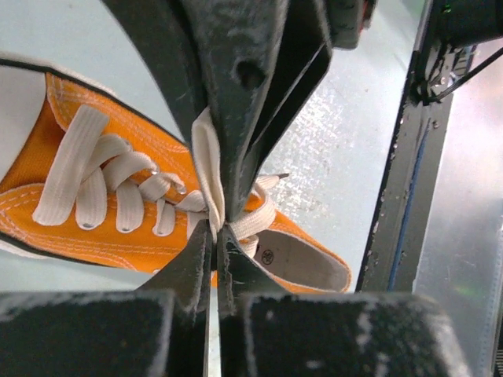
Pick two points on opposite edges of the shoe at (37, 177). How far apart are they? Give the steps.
Physical span: about 8.5 cm
Edge pixels: (19, 254), (63, 69)
Span in the image = sqrt((63 - 19)^2 + (254 - 69)^2) = 190 px
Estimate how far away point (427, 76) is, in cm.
42.2
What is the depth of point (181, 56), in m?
0.088
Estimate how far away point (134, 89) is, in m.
0.204
